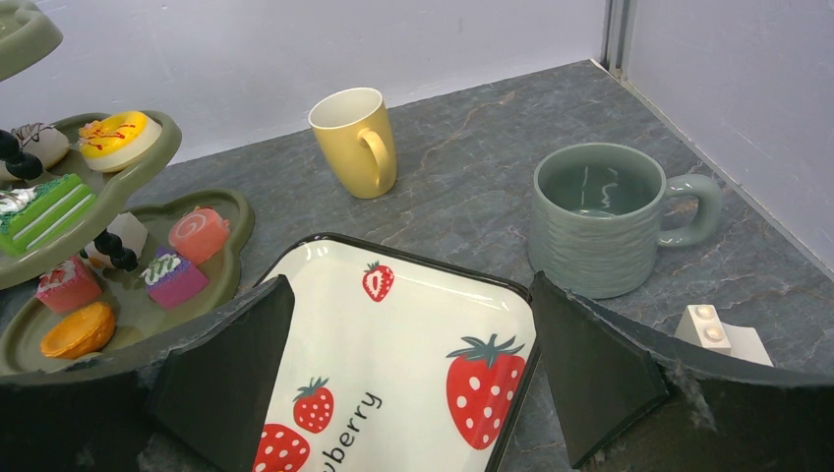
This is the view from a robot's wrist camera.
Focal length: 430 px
<question>How far the fingers are from the strawberry tray at column 409, row 359? In centimetres, please.</question>
<answer>Around 19.7cm to the strawberry tray at column 409, row 359.</answer>
<question>Fingertips to the yellow mug at column 357, row 135: how far? In centimetres, please.</question>
<answer>The gap is 29.3cm.</answer>
